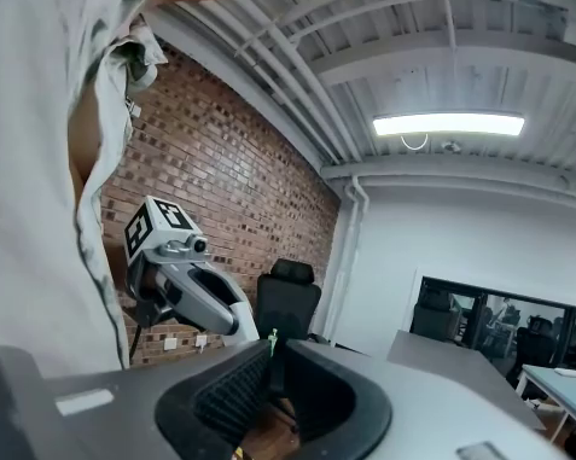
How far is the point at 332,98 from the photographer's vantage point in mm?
1668

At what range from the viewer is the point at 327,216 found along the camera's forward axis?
2.524m

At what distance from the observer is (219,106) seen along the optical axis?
3.740 feet

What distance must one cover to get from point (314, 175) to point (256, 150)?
92.4cm

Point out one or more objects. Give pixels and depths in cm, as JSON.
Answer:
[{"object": "brick wall", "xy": [216, 190], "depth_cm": 119.7}]

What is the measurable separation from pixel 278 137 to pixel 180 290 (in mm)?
1749

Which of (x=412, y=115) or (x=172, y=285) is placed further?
(x=412, y=115)

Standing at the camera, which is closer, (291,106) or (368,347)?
(291,106)

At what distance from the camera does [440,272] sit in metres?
1.792

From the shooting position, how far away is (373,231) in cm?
237.4

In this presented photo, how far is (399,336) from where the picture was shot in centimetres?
114.7

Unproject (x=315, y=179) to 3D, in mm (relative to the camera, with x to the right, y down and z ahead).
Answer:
(336, -616, 2197)

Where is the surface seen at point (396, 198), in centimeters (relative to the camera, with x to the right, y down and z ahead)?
(149.0, -45.7, 234.0)

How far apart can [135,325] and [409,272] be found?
267.8cm

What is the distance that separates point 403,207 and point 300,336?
2114 mm

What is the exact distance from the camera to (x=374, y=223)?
7.861 ft

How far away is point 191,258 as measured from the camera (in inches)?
8.56

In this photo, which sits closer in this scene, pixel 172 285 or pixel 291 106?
pixel 172 285
